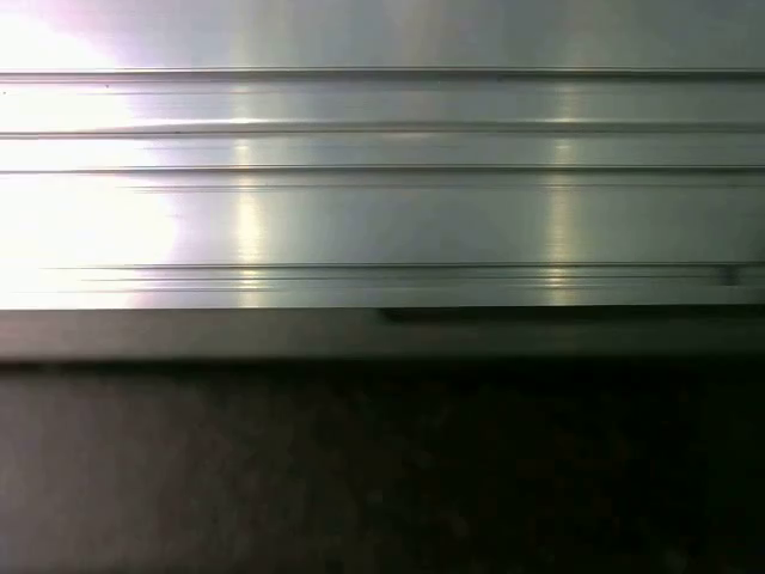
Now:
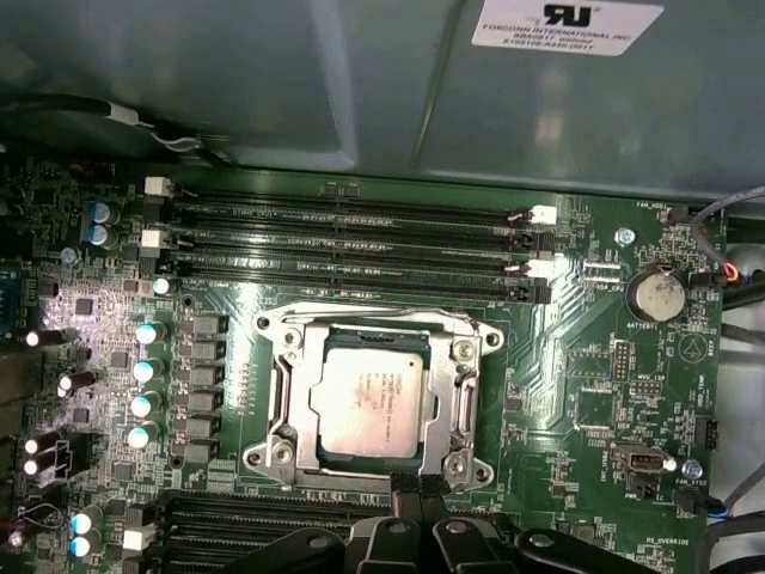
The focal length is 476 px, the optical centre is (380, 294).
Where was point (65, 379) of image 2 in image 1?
out of view
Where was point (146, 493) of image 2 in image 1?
out of view
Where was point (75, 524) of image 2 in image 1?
out of view
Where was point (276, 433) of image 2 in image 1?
out of view
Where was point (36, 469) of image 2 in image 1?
out of view
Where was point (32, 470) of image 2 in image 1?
out of view
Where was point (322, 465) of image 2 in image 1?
out of view
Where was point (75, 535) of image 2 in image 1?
out of view
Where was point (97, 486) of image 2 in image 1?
out of view
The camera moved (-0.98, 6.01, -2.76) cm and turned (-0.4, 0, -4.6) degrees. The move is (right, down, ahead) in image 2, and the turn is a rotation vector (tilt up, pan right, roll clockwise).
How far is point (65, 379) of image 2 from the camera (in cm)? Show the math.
In image 1: out of view, so can't triangulate
Estimated depth: about 18.2 cm
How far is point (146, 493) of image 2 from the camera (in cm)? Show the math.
In image 1: out of view, so can't triangulate
Estimated depth: about 19.4 cm
